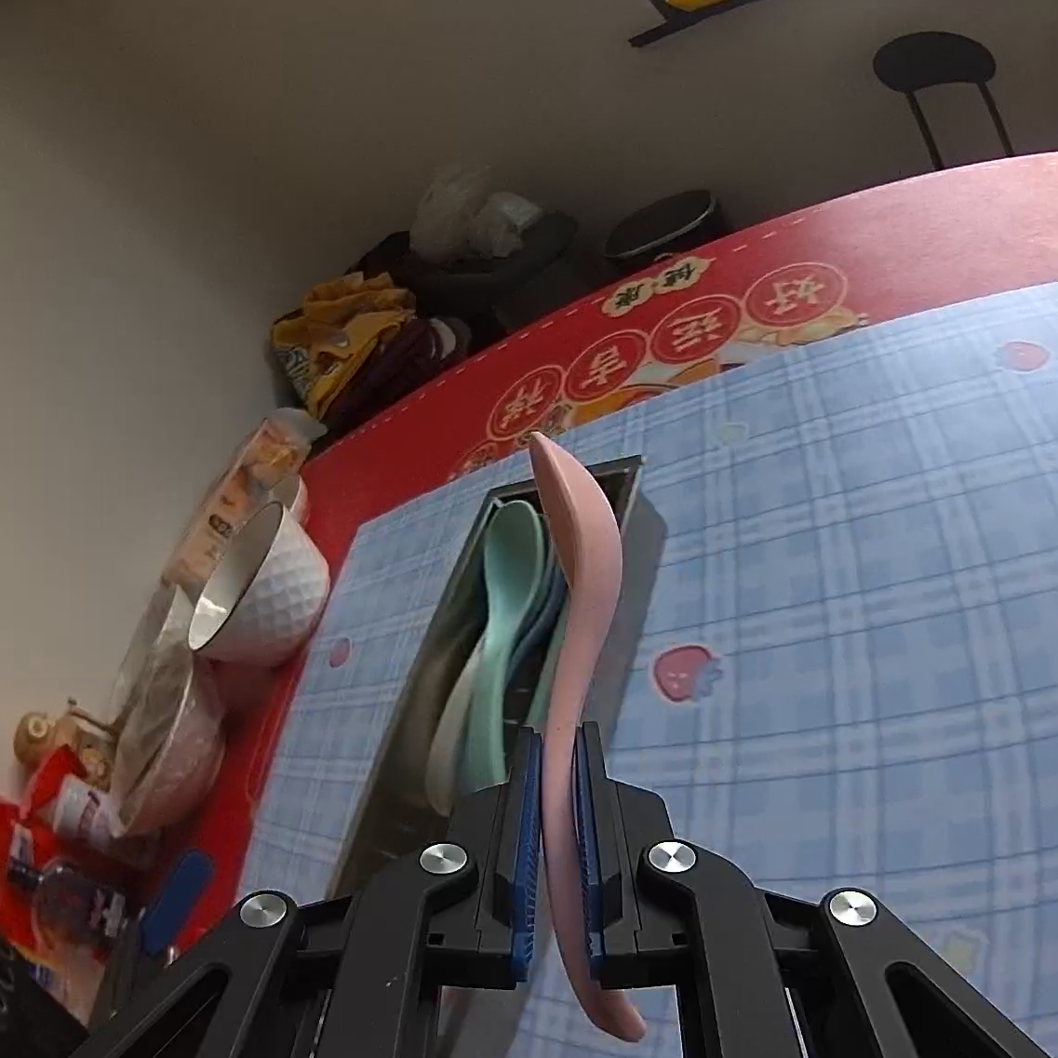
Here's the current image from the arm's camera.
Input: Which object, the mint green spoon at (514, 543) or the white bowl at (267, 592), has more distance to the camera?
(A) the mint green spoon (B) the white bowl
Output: (B) the white bowl
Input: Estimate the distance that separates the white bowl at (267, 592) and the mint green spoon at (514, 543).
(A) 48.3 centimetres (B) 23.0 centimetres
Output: (B) 23.0 centimetres
